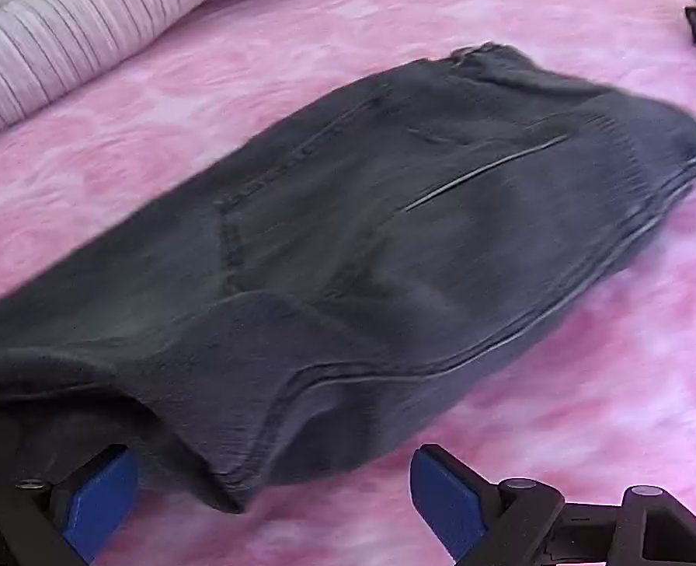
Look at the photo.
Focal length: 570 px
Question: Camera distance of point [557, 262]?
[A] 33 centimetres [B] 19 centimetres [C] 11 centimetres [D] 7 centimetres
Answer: [B] 19 centimetres

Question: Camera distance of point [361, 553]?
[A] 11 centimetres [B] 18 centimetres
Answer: [B] 18 centimetres

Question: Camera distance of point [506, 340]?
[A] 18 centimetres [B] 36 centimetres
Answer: [A] 18 centimetres

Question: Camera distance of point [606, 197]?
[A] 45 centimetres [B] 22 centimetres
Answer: [B] 22 centimetres

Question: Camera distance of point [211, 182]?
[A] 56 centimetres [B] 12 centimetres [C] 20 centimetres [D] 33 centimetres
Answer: [D] 33 centimetres

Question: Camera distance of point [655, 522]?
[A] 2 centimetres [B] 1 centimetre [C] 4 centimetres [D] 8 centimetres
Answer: [D] 8 centimetres

